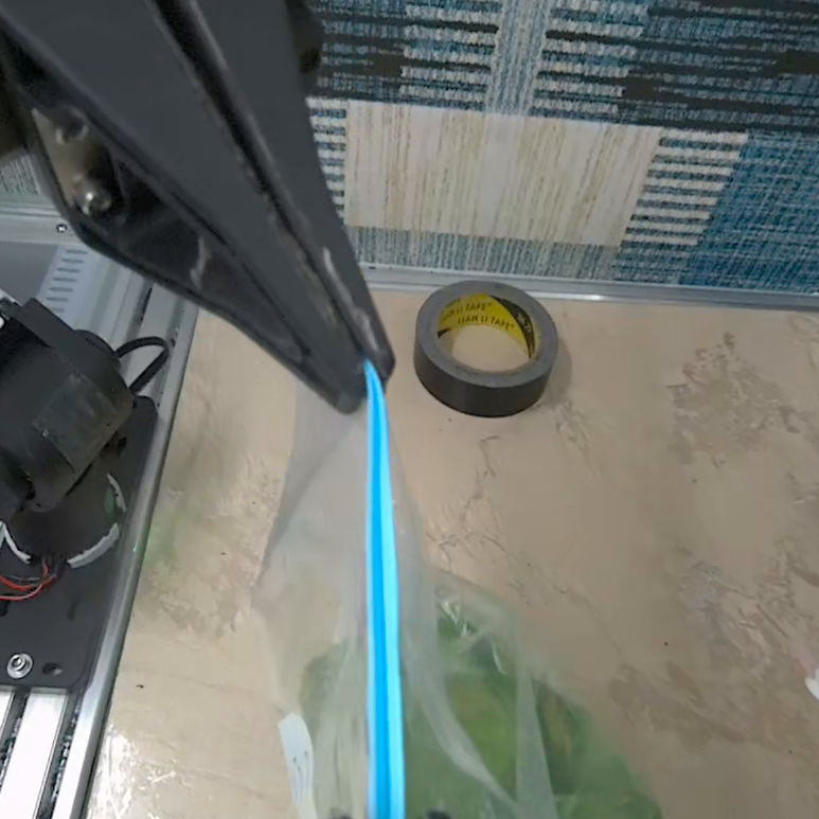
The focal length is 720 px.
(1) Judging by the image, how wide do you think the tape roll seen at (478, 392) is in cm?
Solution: 10.3 centimeters
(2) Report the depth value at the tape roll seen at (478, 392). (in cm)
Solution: It's roughly 50.9 centimeters from the lens.
